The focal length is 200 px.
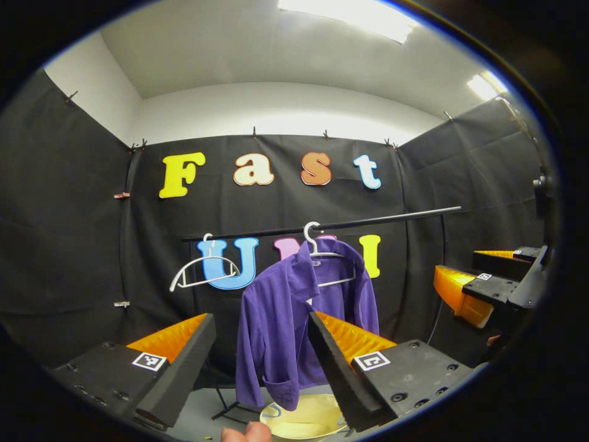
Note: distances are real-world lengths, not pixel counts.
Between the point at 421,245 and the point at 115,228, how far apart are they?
6.344 ft

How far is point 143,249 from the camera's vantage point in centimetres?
85.7

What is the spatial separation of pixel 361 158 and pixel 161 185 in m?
1.338

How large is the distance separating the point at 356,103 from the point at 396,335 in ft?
8.054

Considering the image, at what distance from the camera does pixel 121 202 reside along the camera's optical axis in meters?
0.819

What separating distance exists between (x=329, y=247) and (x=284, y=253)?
19.43 inches

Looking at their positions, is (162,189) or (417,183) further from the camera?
(417,183)

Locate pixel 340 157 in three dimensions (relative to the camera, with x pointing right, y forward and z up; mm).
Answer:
(329, 1276, 494)

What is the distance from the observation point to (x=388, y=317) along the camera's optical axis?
1.150 m

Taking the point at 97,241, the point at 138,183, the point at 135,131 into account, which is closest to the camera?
the point at 97,241

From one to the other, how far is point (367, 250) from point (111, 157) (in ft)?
5.550

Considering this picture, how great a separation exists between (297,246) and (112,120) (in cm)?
192.2

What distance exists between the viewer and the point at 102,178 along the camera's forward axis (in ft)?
2.128

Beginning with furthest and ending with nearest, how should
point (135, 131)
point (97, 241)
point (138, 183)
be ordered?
point (135, 131) → point (138, 183) → point (97, 241)

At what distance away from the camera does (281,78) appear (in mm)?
1582

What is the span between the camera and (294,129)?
4.224ft

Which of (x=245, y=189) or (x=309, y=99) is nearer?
(x=245, y=189)

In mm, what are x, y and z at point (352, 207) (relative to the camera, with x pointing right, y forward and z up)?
(371, 1211, 95)

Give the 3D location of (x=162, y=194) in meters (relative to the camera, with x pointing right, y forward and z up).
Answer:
(-0.755, 0.939, 0.183)

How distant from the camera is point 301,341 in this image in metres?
0.452

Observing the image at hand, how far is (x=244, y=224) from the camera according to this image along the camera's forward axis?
1.045 m

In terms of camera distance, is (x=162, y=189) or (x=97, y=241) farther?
(x=162, y=189)

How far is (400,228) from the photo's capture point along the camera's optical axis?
126.0 cm
